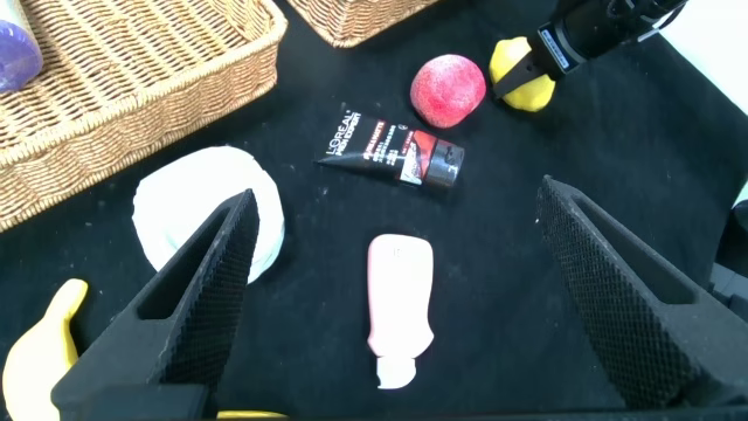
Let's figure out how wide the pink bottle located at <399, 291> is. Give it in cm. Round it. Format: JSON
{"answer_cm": 5}
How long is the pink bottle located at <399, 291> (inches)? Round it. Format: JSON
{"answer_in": 4}
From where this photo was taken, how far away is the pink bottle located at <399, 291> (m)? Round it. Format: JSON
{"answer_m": 0.29}
